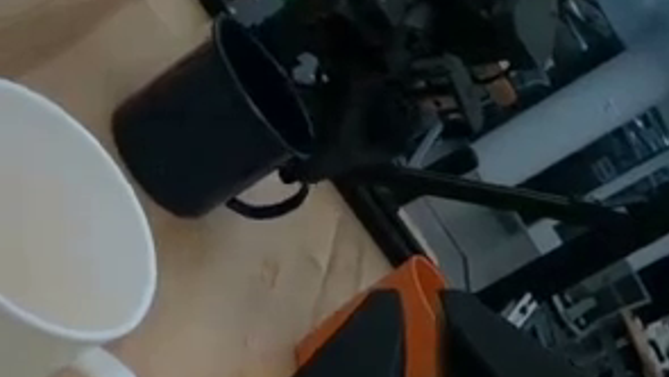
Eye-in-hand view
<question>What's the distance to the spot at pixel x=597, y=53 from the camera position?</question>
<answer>442.5 cm</answer>
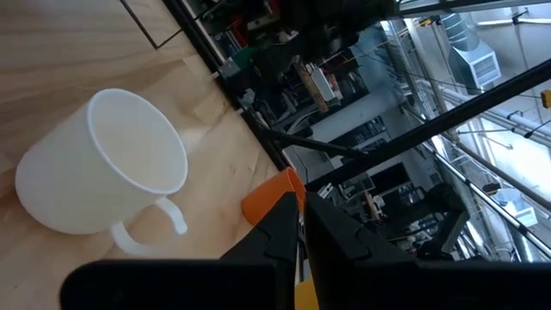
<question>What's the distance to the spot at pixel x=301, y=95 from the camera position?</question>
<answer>288.1 cm</answer>
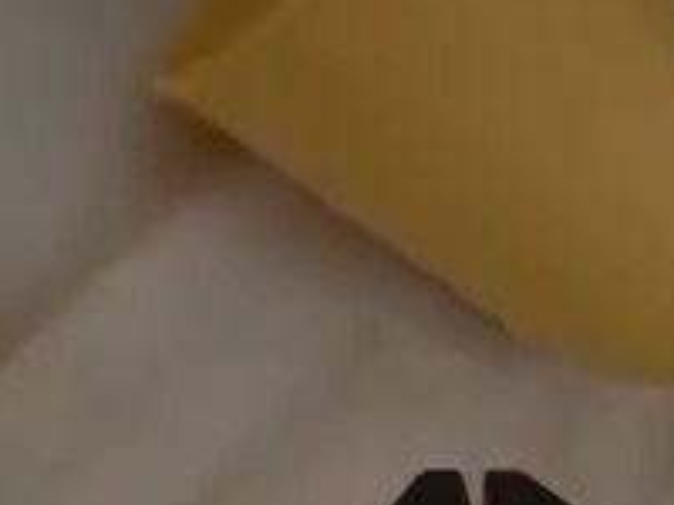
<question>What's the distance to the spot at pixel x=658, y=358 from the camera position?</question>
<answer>22.7 cm</answer>
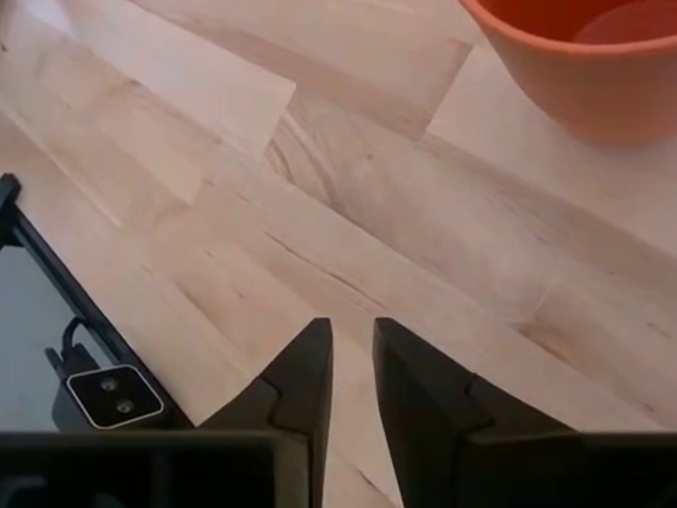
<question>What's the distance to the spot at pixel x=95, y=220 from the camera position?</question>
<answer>32.4 cm</answer>
